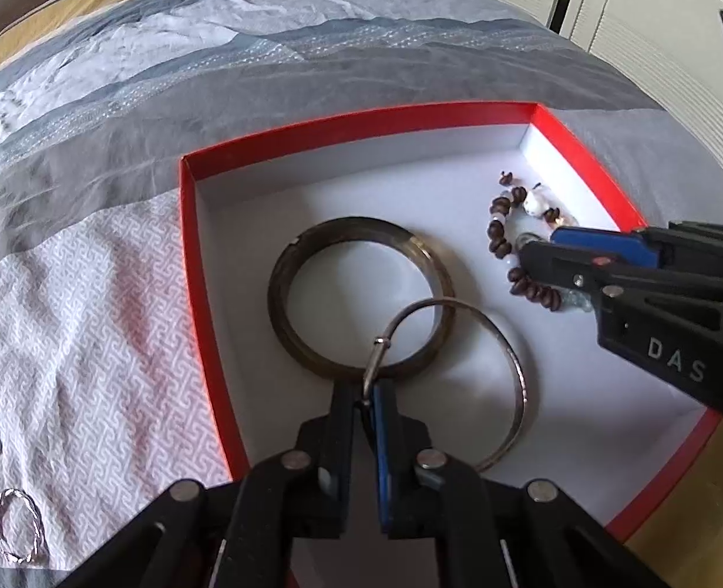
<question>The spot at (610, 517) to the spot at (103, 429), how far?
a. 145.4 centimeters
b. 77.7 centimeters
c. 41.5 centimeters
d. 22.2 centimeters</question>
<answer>d. 22.2 centimeters</answer>
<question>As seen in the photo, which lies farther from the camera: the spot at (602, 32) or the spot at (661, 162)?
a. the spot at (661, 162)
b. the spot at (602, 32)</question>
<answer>b. the spot at (602, 32)</answer>
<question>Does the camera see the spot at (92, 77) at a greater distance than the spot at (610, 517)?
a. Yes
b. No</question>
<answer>a. Yes</answer>
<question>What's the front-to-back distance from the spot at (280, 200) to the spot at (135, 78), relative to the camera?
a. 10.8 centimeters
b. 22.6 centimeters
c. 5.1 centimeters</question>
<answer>a. 10.8 centimeters</answer>
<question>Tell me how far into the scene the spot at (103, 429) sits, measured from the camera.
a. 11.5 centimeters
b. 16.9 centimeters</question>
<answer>a. 11.5 centimeters</answer>
